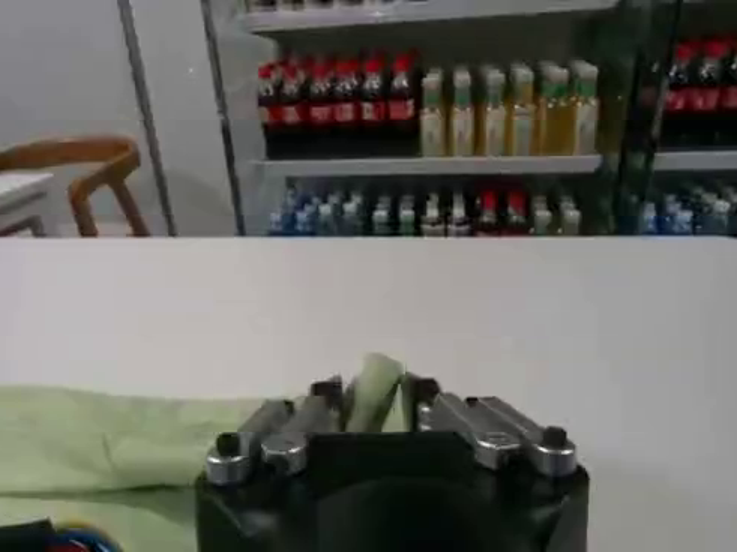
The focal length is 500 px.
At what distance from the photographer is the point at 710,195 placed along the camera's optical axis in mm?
1296

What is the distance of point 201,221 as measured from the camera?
6.982 ft

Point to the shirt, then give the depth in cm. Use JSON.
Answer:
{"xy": [44, 438], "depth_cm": 32.3}

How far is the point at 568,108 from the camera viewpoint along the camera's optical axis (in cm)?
120.2

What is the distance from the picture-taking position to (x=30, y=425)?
336 mm

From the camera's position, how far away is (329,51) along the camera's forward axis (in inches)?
60.09

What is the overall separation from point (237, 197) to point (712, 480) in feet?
3.939

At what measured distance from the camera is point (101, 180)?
140.9cm

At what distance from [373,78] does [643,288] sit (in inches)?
37.97

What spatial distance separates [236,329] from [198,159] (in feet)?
5.732

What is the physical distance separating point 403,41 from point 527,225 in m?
0.674

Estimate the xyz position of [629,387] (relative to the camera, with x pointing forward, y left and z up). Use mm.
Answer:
(339, -179, -77)

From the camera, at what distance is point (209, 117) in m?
1.925

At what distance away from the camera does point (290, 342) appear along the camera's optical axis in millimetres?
413

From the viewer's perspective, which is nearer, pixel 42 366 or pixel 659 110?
pixel 42 366

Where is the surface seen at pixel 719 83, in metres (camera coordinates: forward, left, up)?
(1.134, -0.797, 0.437)

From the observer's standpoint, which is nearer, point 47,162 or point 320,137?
point 320,137
